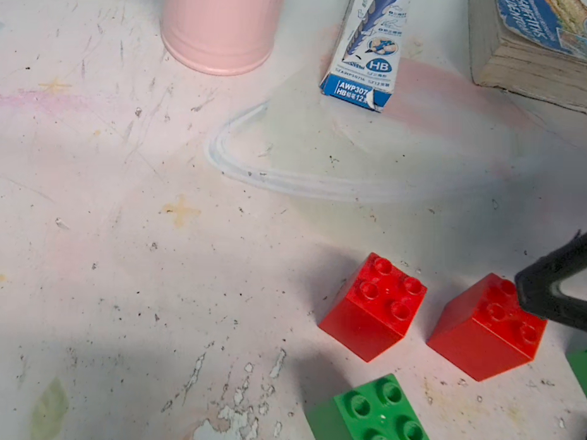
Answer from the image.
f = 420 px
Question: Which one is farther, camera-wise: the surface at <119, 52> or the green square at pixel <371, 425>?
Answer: The surface at <119, 52>.

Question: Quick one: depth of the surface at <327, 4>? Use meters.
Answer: 0.425 m.

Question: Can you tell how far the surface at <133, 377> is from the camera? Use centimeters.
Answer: 20.6 cm.

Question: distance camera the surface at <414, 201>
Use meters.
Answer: 0.323 m.

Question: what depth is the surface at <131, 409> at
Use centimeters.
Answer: 19.8 cm.

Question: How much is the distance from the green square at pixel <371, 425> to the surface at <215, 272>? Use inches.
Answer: 4.5 in.

